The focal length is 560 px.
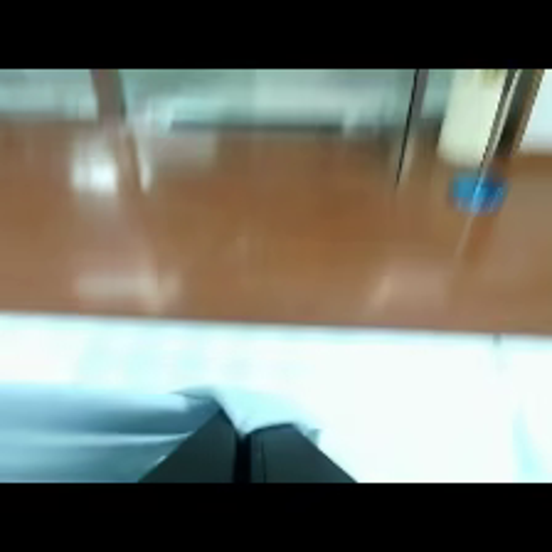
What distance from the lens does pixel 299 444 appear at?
154 mm
